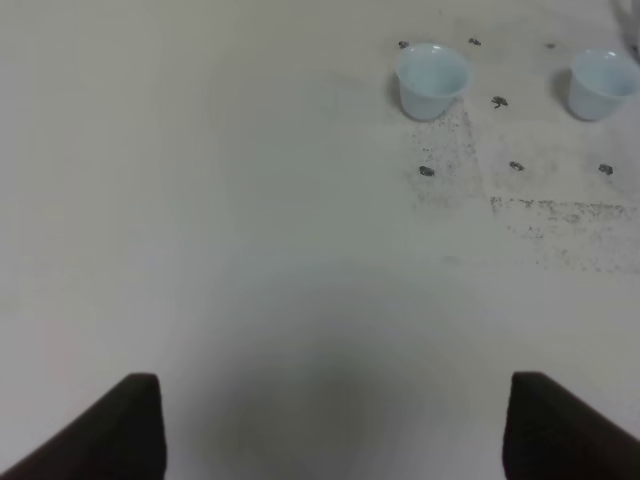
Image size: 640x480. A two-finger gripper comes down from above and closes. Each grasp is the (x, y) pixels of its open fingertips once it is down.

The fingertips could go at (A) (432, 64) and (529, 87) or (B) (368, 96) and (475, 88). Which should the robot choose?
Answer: B

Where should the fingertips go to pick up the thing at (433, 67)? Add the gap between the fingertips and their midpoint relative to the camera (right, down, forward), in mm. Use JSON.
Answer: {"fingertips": [[377, 81], [477, 105]], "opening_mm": 80, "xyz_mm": [80, -118, 478]}

